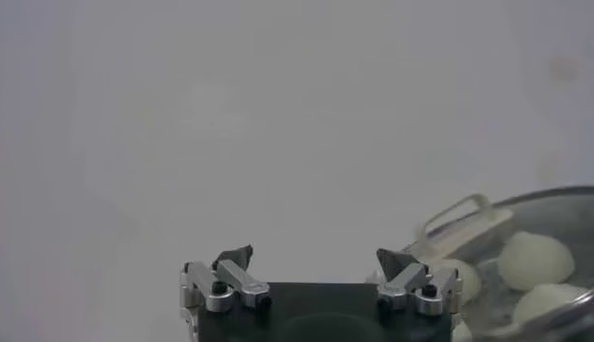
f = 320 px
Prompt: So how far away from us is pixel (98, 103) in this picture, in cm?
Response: 53.6

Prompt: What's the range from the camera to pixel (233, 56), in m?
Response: 0.538

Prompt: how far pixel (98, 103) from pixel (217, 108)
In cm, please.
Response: 19.9

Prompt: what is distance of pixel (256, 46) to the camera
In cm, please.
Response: 53.8

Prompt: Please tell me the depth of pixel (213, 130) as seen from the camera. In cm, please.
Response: 53.9

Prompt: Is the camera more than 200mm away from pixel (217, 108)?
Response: yes

